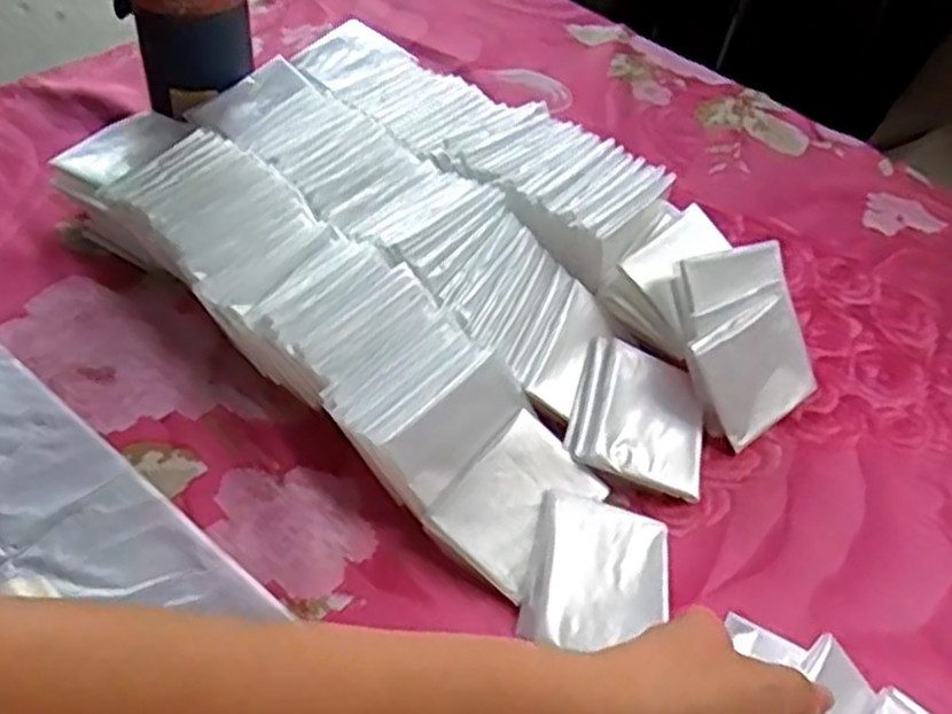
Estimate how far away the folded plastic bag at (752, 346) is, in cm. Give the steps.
Edge pixels: (692, 257), (743, 449)
Real size ≈ 12.0 cm
Apparent size = sqrt((743 - 692)^2 + (449 - 257)^2) = 199 px
Focal length ≈ 870 px
Distance = focal length * real size / apparent size = 870 * 12.0 / 199 = 52.5 cm
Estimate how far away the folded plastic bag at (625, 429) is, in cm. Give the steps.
Edge pixels: (574, 397), (702, 439)
Real size ≈ 7.7 cm
Apparent size = sqrt((702 - 574)^2 + (439 - 397)^2) = 135 px
Distance = focal length * real size / apparent size = 870 * 7.7 / 135 = 49.6 cm
